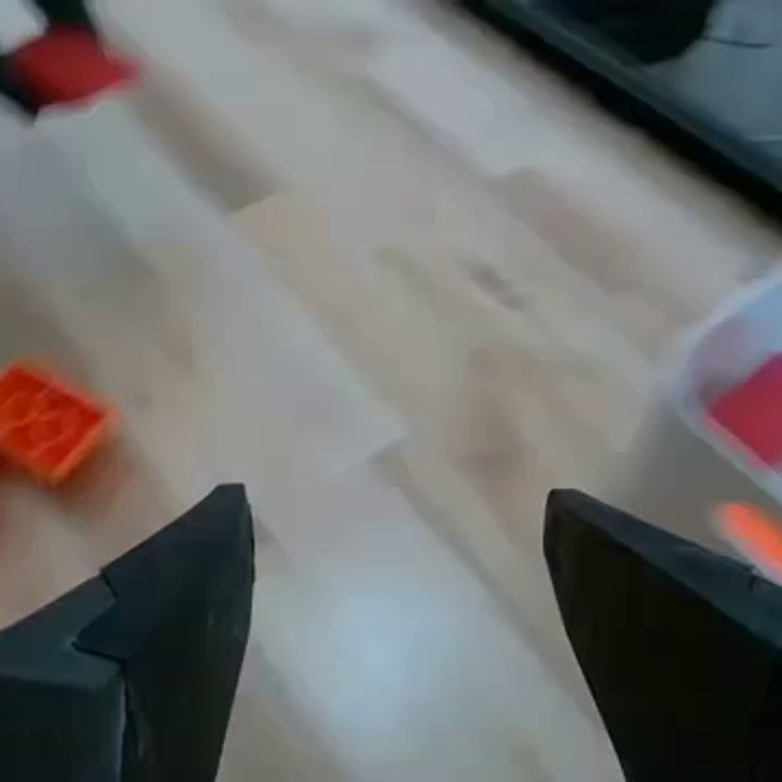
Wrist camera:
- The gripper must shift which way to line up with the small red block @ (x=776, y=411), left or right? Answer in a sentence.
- To grasp the small red block @ (x=776, y=411), the jaws have to slide right.
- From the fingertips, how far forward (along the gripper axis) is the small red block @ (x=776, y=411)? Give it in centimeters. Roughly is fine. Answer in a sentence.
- In the gripper's forward direction, the gap from the tips to the small red block @ (x=776, y=411) measures 15 centimeters.
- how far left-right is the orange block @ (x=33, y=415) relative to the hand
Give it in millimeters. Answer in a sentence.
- To line the gripper up with the orange block @ (x=33, y=415), it needs to move 124 millimeters left.
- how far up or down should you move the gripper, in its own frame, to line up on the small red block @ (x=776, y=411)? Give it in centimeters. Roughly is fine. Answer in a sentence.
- The up/down offset of the small red block @ (x=776, y=411) from the tool axis, in the gripper's frame, is 4 centimeters down.
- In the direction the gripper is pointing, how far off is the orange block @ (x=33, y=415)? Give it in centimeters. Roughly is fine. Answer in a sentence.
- For the fingertips to be even with the orange block @ (x=33, y=415), the arm must advance 15 centimeters.
